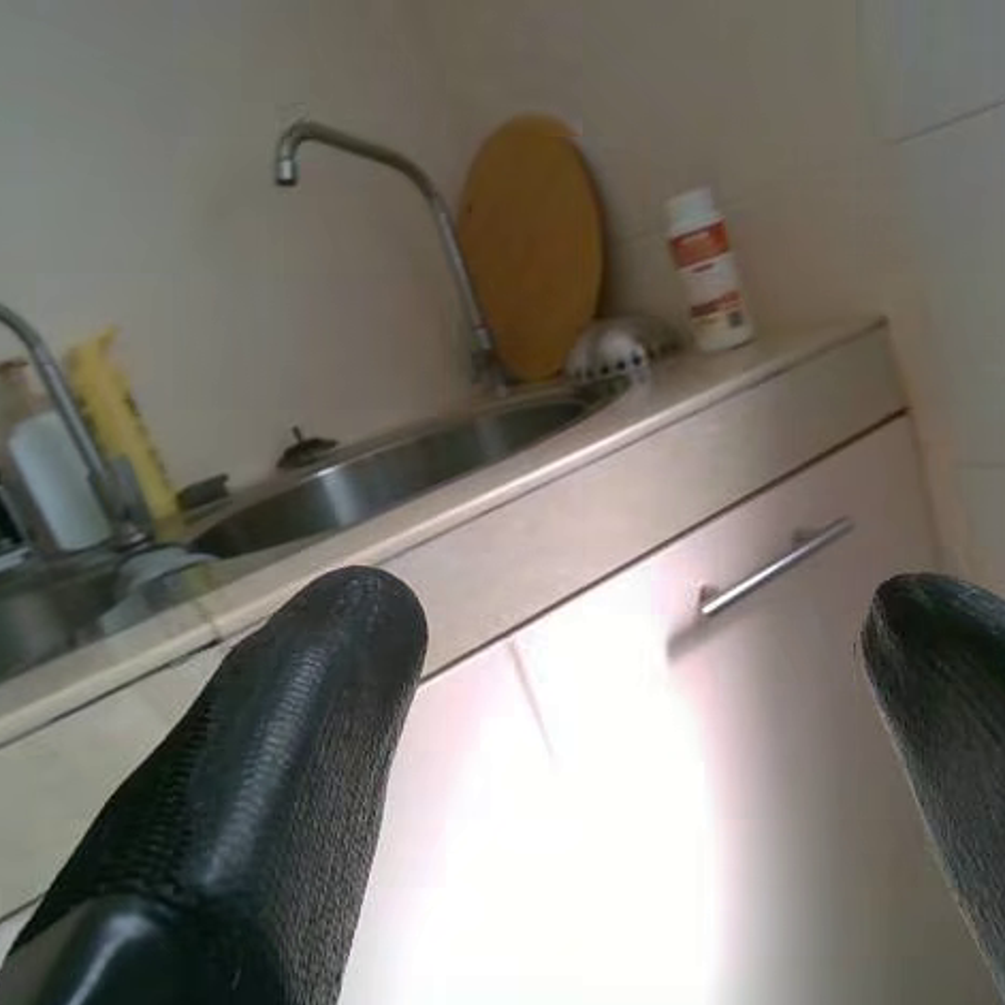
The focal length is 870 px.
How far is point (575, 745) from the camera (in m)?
0.56
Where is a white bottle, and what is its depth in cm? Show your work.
Pixel: (698, 235)
Endpoints: (682, 277), (734, 263)
Size in pixels = sqrt((734 - 682)^2 + (277 - 263)^2) = 54 px
Real size ≈ 4.7 cm
Distance = focal length * real size / size in pixels = 870 * 4.7 / 54 = 75.7 cm
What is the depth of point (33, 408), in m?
0.84
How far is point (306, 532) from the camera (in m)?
0.92
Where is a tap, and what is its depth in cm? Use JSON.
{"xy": [299, 133], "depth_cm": 88.0}
